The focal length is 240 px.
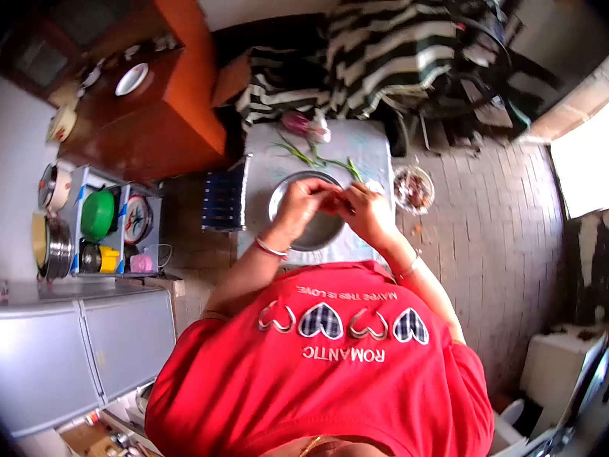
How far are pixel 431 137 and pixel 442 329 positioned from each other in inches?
57.26

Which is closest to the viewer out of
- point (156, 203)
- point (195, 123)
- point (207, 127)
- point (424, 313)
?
point (424, 313)

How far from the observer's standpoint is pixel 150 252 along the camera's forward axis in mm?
1447

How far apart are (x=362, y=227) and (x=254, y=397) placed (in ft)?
0.92

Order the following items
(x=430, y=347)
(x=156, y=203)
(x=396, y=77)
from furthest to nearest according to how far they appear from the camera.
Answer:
(x=156, y=203)
(x=396, y=77)
(x=430, y=347)

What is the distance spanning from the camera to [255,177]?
1010 millimetres

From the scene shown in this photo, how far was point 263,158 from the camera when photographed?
1.04 metres

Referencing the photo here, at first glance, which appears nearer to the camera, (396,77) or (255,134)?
(396,77)

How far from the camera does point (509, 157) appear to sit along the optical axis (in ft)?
4.13

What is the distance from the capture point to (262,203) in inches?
39.70

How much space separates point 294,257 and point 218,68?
1112mm

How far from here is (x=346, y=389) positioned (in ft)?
0.59

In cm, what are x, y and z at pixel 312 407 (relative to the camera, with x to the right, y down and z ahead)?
(0.7, 16.1, 16.6)

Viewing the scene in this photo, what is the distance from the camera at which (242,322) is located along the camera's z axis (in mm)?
253

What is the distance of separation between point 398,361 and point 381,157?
3.124 feet

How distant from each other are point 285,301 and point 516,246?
187.5 centimetres

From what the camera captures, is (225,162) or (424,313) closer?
(424,313)

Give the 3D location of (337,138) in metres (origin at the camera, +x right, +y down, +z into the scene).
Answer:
(0.155, -0.424, 1.038)

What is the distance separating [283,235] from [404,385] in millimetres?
284

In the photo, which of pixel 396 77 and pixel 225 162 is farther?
pixel 225 162

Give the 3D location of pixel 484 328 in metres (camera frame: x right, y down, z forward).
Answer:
(1.304, 0.725, 1.205)

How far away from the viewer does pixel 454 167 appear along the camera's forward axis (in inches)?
52.56

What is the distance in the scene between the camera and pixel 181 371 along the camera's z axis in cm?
19.1
